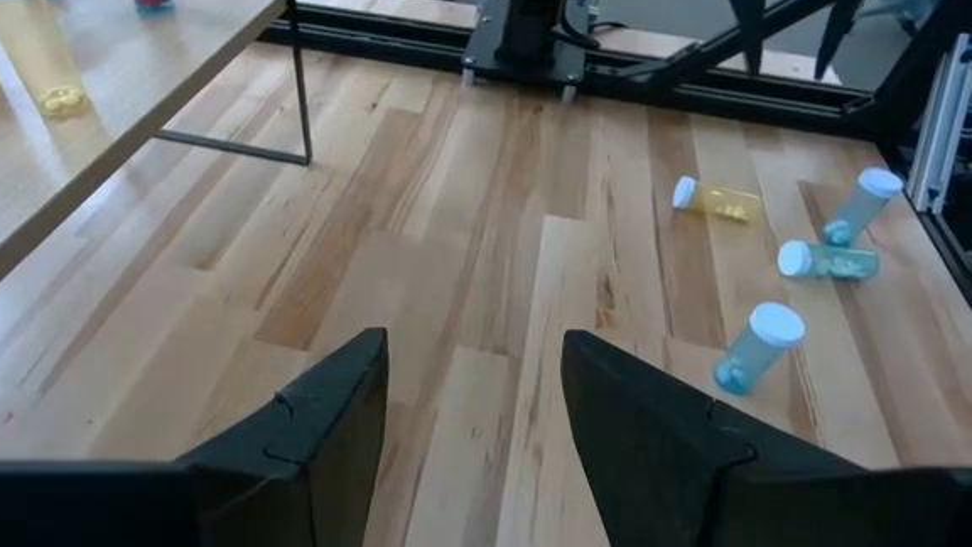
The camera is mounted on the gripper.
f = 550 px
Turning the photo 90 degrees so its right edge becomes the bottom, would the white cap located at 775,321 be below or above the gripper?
Below

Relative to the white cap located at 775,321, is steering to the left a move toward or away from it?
Away from

